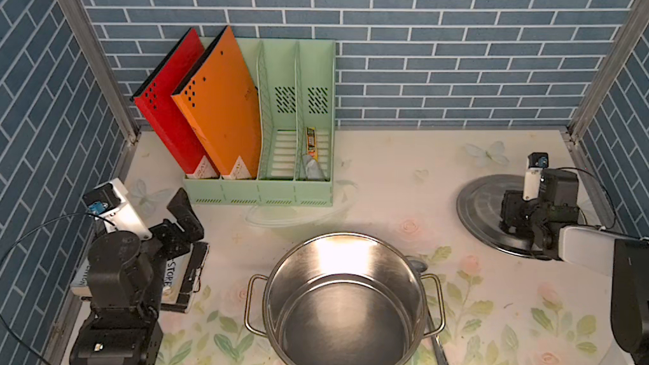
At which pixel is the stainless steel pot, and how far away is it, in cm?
(344, 313), 92.6 cm
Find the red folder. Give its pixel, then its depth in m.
(155, 104), 0.888 m
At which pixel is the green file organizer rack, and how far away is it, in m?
(296, 142), 1.161 m
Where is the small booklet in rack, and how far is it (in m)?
(314, 170), 1.119 m
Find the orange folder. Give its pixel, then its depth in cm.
(220, 94), 91.7 cm
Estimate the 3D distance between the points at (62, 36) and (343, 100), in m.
0.64
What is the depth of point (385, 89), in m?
1.17
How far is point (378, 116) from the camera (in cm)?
123.3
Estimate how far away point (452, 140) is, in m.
1.22
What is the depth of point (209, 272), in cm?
97.8
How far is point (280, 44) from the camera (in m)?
1.04
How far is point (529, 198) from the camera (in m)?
0.91
